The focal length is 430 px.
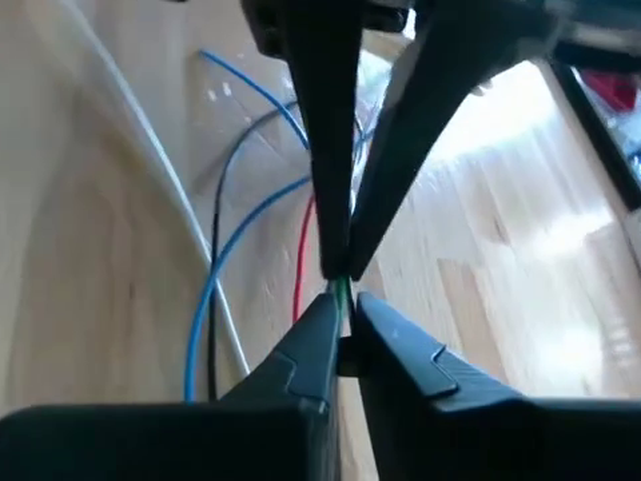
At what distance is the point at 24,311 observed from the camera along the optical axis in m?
0.106

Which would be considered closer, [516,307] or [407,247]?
[407,247]

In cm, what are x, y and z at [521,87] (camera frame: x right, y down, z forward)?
(21.9, -16.7, 47.4)

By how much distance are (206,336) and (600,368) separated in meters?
0.270

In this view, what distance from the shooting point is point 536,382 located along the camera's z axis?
9.04 inches

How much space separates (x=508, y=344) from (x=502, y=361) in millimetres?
15

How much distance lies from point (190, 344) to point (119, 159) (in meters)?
0.065

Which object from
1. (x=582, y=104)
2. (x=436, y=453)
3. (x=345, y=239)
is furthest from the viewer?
(x=582, y=104)

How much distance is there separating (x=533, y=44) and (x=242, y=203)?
0.347 feet

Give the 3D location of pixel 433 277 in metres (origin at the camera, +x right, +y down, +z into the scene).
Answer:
(0.056, 0.018, 0.217)

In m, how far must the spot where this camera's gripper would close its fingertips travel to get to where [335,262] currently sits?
0.017

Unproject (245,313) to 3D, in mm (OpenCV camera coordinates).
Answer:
(-25, 24, 144)

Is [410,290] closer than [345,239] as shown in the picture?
No

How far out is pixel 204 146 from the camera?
0.543 ft

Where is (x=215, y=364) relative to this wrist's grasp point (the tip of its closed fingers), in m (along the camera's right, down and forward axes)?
(-0.039, 0.019, 0.021)

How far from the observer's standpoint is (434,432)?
55 millimetres

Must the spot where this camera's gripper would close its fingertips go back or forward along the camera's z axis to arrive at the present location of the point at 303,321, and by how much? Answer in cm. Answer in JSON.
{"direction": "back", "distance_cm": 2.4}

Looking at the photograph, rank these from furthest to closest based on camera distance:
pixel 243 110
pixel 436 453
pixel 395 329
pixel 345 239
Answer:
pixel 243 110, pixel 345 239, pixel 395 329, pixel 436 453

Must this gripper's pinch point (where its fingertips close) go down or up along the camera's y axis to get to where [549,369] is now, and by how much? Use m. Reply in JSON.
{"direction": "down", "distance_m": 0.054}

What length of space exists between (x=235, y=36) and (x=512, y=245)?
0.210m

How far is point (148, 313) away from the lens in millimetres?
124

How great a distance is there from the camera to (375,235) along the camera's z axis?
0.387 feet

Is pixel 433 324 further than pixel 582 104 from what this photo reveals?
No

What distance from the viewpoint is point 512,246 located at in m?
0.285

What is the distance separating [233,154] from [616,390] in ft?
0.937

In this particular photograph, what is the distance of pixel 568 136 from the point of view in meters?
0.500

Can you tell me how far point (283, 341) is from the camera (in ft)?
0.250
